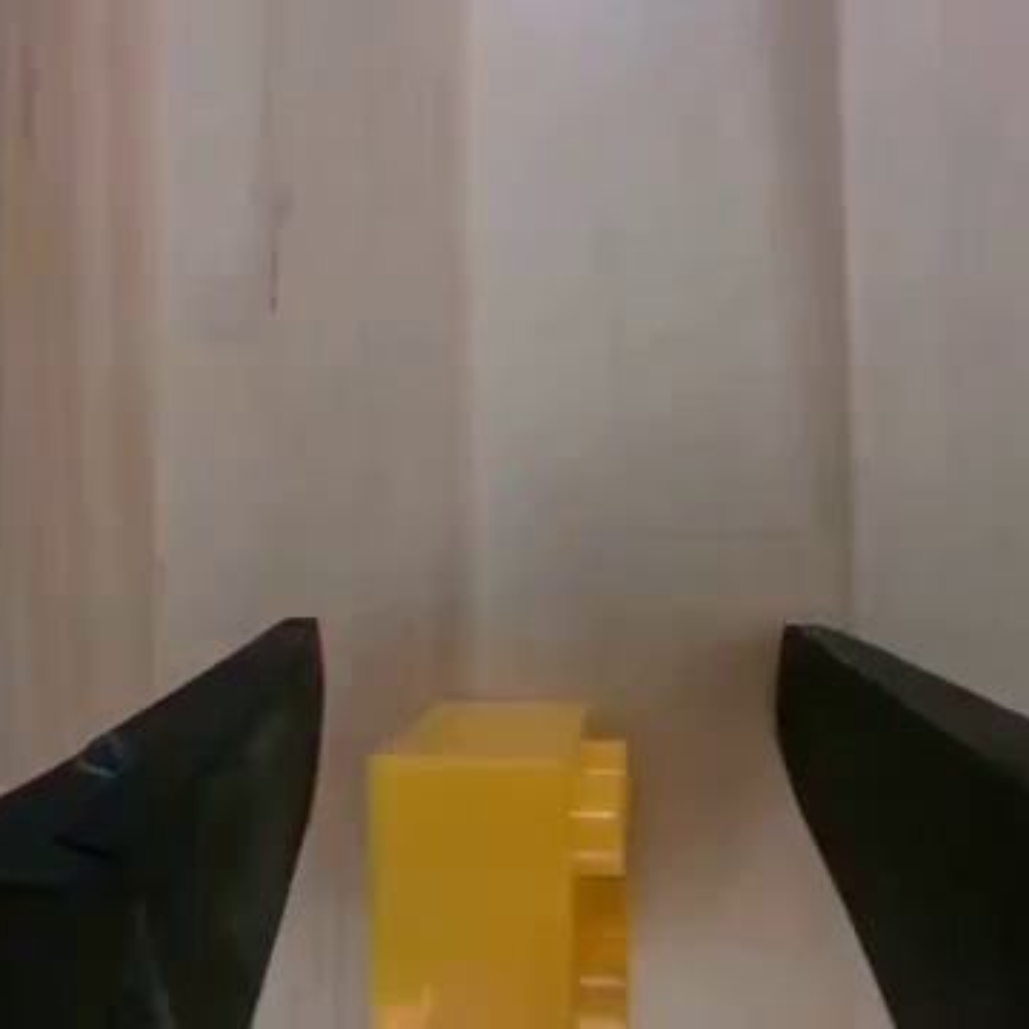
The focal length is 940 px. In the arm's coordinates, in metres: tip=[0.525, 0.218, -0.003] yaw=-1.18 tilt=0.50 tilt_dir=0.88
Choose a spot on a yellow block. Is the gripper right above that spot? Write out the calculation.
Yellow block: at (498, 790)
Going straight down, the gripper lands at: (576, 667)
Gap right in the image ~ -0.001 m
Gap up in the image ~ -0.008 m
Image right, in the arm's axes = (cos(yaw), sin(yaw)) = (cos(-1.18), sin(-1.18)) = (0.381, -0.925)
Image up, in the arm's axes = (-sin(yaw), cos(yaw)) = (0.925, 0.381)
Move = gap right * image right + gap up * image up = -0.001 * (0.381, -0.925) + (-0.008) * (0.925, 0.381) = (-0.008, -0.002) m
Target = tip + move = (0.525, 0.218) + (-0.008, -0.002) = (0.517, 0.216) m
Length of the move = sqrt((-0.008)**2 + (-0.002)**2) = 0.008 m
Lined up (within 0.02 m)? 0.008 < 0.02, so yes
